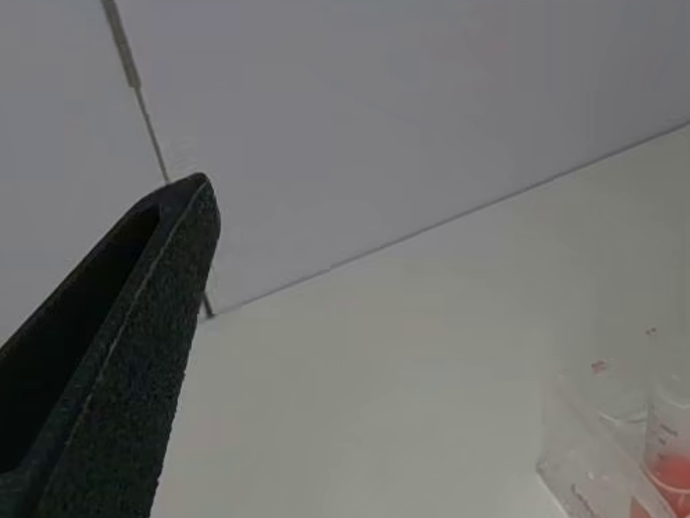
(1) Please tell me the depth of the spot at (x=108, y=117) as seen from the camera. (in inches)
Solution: 16.5 in
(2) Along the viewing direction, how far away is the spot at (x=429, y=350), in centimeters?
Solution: 48.5 cm
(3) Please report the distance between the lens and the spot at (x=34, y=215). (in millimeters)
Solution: 436 mm
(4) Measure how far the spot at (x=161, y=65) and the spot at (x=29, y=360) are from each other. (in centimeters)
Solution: 33.9 cm
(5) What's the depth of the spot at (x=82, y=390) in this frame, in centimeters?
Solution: 8.8 cm
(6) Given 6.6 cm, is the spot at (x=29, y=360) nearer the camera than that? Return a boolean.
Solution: False
